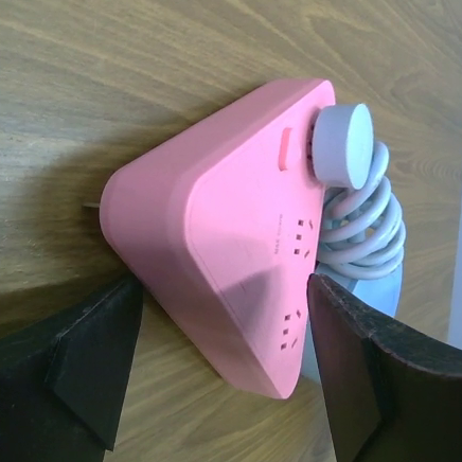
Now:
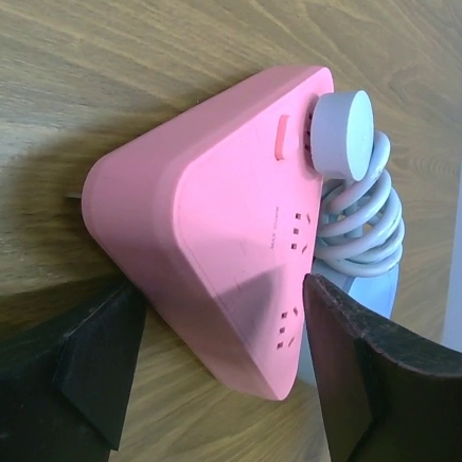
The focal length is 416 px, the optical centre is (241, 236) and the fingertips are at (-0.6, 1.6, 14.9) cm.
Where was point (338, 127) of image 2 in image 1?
[338, 139]
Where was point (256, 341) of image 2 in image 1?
[261, 342]
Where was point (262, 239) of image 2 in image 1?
[266, 245]
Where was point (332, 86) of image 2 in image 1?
[333, 98]
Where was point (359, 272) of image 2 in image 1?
[362, 275]
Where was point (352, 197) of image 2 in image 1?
[353, 204]
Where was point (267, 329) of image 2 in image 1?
[271, 330]
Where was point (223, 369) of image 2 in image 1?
[228, 368]
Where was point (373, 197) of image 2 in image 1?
[374, 203]
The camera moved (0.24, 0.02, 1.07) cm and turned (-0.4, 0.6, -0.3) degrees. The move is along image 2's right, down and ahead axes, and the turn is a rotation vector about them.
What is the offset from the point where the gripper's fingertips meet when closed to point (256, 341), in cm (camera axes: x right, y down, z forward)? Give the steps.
Match in image 1: (261, 342)
Lens distortion: small
Corrected for the turn = (261, 342) rotated by (0.4, -0.6, 0.3) degrees = (256, 339)
Disparity in y = 339 - 341 = -2 px, too small to triangulate
Estimated depth ≈ 14.6 cm
Right of the camera = (x - centre x) × depth / focal length = (256 - 241) × 14.6 / 416 = 0.5 cm
Down from the camera = (y - centre y) × depth / focal length = (341 - 236) × 14.6 / 416 = 3.7 cm
Offset = (right, down, depth) - fingertips = (0.5, 3.7, 14.6) - (-0.6, 1.6, 14.9) = (1.1, 2.1, -0.3) cm
Between the fingers? maybe
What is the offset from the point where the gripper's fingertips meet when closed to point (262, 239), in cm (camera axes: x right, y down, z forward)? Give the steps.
Match in image 1: (266, 245)
Lens distortion: small
Corrected for the turn = (266, 245) rotated by (0.4, -0.6, 0.3) degrees = (262, 242)
Disparity in y = 242 - 239 = 3 px, too small to triangulate
Estimated depth ≈ 14.1 cm
Right of the camera = (x - centre x) × depth / focal length = (262 - 241) × 14.1 / 416 = 0.7 cm
Down from the camera = (y - centre y) × depth / focal length = (239 - 236) × 14.1 / 416 = 0.1 cm
Offset = (right, down, depth) - fingertips = (0.7, 0.1, 14.1) - (-0.6, 1.6, 14.9) = (1.3, -1.5, -0.8) cm
Between the fingers? maybe
